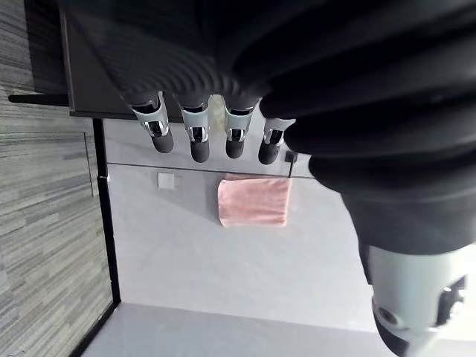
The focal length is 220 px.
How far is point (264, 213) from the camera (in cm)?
119.9
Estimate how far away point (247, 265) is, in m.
1.285
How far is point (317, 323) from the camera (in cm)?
133.6
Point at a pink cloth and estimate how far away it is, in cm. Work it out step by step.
Pixel: (253, 202)
Edges: (217, 200), (288, 200)
Apparent size = 288 − 217 = 71 px
Actual size ≈ 37.5 cm
Distance = focal length × actual size ÷ apparent size = 220 × 37.5 ÷ 71 = 116.2 cm
